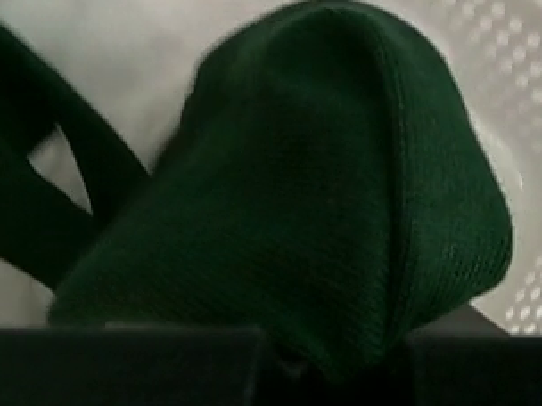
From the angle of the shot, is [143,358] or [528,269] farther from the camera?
[528,269]

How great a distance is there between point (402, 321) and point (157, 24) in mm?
287

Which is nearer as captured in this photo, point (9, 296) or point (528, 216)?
point (9, 296)

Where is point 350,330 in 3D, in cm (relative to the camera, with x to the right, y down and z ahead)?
(0.9, 1.4, 8.0)

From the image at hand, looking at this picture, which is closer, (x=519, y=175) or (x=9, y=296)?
(x=9, y=296)

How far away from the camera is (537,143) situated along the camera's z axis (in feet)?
1.17

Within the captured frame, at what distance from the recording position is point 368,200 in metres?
0.09

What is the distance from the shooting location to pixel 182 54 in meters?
0.34

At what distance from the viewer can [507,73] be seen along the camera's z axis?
34.9cm

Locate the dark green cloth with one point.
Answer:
(320, 175)

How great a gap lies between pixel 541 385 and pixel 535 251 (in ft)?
1.12

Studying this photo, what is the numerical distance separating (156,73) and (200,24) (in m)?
0.03

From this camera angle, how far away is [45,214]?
300 mm

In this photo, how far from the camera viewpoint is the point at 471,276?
92mm

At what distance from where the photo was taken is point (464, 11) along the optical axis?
346 millimetres

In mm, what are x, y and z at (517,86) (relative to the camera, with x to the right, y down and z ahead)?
(129, -61, 348)

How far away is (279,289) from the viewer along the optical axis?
0.09m
